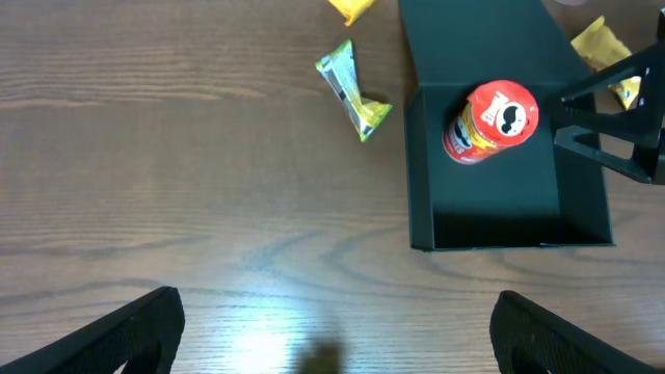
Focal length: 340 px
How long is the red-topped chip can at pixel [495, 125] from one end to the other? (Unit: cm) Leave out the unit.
10.7
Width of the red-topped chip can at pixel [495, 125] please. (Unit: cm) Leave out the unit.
6.9
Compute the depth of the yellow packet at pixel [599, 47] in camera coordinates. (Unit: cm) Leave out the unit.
43.4
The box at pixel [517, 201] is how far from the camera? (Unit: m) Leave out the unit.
0.433
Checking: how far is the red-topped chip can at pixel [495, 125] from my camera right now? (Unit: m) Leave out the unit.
0.345
